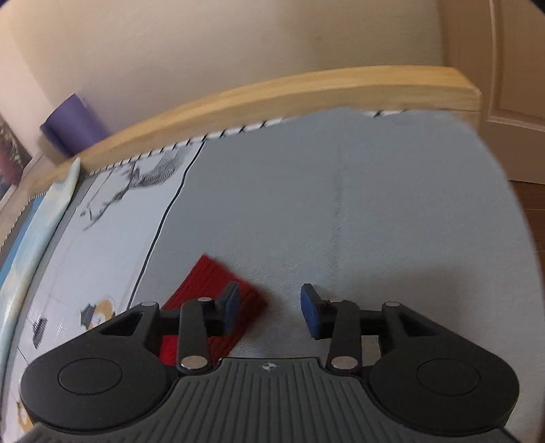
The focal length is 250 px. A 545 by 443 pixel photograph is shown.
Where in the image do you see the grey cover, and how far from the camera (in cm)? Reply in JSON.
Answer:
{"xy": [340, 204], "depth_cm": 19.9}

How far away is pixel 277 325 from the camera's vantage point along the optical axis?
0.158m

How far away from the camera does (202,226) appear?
240mm

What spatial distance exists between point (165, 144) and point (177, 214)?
0.200m

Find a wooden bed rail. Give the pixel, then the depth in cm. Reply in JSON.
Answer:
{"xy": [272, 99], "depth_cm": 30.4}

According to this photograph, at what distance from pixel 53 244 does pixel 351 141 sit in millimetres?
561

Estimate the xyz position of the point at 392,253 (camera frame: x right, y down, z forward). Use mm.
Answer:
(83, 16, 159)

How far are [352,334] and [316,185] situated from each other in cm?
16.5

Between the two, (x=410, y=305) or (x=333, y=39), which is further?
(x=333, y=39)

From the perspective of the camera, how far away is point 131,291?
0.222 meters

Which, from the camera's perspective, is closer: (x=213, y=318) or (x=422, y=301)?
(x=213, y=318)

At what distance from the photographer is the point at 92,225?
342mm

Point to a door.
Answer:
(517,68)

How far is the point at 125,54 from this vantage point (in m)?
0.601

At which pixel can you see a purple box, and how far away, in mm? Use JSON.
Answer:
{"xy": [71, 124], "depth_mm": 721}

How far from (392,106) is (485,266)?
0.735 ft

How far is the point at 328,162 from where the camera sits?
0.765 ft

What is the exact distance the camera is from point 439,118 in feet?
0.723

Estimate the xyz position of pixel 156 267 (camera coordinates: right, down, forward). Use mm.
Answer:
(-111, 37, 229)

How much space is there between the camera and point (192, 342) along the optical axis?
6.7cm

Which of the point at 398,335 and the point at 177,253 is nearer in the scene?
the point at 398,335
